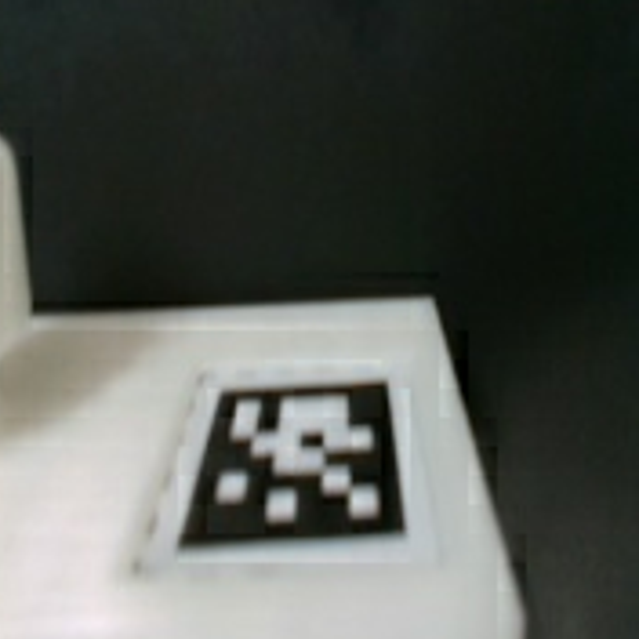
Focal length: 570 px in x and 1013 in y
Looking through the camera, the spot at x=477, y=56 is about 92 mm away.
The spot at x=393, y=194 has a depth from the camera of 97 mm.
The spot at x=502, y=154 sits 95 mm from the camera.
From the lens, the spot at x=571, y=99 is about 93 mm away.
